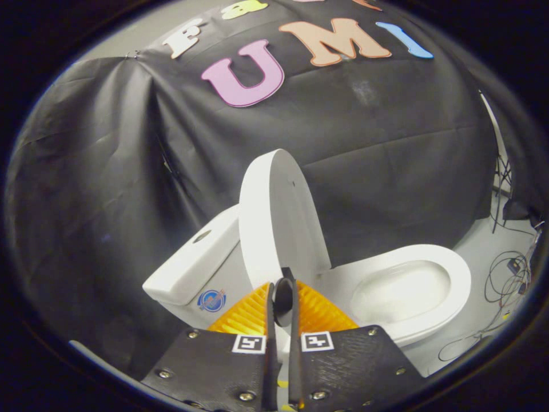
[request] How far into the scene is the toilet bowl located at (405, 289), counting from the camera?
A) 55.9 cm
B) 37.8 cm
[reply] B
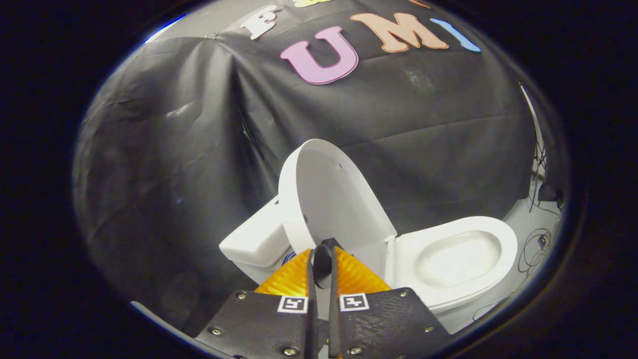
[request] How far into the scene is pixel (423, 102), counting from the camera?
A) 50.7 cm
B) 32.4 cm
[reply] A
